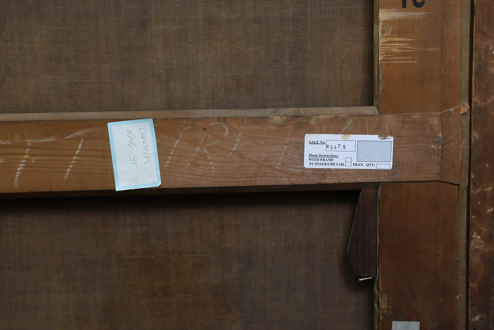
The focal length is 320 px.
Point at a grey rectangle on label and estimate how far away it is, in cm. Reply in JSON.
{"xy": [374, 151], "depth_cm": 33.0}
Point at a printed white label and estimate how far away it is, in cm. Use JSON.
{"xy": [347, 152], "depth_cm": 33.0}
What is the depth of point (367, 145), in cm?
33.0
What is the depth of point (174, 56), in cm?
35.3
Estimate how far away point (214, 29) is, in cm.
35.2
